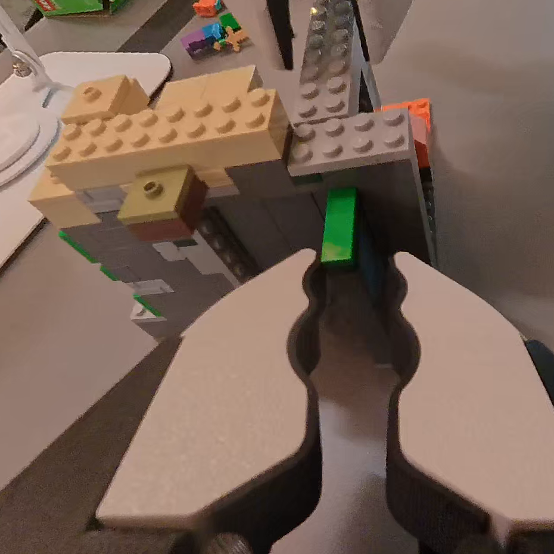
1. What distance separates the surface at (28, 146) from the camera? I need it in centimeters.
roughly 35.1 centimeters
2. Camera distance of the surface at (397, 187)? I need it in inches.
roughly 4.8 inches
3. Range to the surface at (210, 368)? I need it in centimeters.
roughly 8.9 centimeters
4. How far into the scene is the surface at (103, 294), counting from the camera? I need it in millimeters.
roughly 256 millimeters
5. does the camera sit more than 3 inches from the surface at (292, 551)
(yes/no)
yes
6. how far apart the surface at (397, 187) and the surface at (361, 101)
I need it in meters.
roughly 0.048 meters
